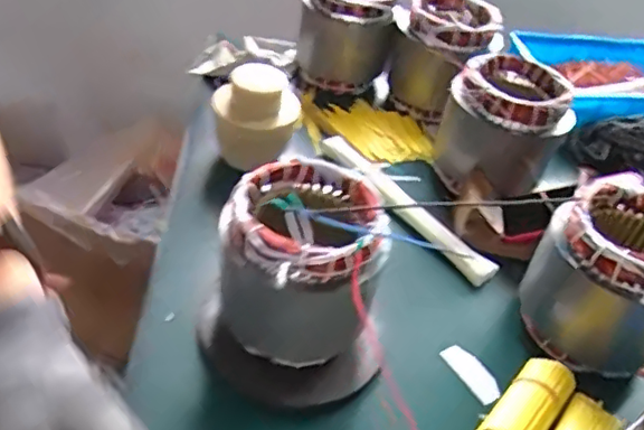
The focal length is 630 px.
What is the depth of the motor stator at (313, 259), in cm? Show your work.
Endpoints: (301, 157), (301, 367)
Real size ≈ 20.6 cm
Size in pixels = 367 − 157 = 210 px
Depth = focal length × real size ÷ size in pixels = 630 × 20.6 ÷ 210 = 61.8 cm
